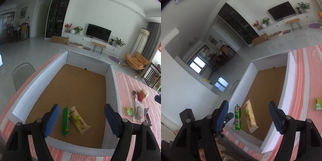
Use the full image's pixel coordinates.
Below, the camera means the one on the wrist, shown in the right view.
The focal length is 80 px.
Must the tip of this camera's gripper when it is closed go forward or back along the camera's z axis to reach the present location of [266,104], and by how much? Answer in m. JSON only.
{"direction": "forward", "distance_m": 0.215}

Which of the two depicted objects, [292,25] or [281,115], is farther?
[292,25]

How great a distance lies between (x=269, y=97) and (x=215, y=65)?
5014mm

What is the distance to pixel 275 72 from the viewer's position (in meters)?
0.432

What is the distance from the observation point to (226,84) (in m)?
2.331

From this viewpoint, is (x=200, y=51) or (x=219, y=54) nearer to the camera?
(x=219, y=54)

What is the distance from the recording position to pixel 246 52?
10.068ft

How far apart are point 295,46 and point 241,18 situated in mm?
2384

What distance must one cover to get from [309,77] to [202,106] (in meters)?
2.116

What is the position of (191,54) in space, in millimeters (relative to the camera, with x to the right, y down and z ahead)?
(-3350, -1724, 4039)

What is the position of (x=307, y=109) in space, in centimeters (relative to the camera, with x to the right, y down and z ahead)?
(24.4, 10.9, 18.6)

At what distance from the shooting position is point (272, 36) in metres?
2.118

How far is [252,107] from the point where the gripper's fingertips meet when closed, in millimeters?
288

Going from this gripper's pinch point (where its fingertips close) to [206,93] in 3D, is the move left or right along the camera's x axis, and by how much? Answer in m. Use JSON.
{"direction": "left", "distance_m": 0.915}

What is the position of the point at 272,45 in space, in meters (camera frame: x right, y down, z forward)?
(0.877, -1.054, 1.933)

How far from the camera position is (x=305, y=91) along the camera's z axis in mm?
232

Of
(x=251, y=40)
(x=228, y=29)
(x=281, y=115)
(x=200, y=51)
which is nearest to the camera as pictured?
(x=281, y=115)

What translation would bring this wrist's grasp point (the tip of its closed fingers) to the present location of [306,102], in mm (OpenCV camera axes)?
(239, 46, 80)

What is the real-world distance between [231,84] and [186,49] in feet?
12.691

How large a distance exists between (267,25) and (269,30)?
227 mm

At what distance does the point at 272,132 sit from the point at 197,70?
5.136 m

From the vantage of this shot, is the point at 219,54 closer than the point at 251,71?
No

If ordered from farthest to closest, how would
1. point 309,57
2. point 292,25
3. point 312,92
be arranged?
1. point 292,25
2. point 309,57
3. point 312,92

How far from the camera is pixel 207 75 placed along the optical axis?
15.300 ft

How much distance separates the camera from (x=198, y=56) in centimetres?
434.9

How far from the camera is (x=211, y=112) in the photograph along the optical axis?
6.141ft

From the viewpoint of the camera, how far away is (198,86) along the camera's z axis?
1.686 m
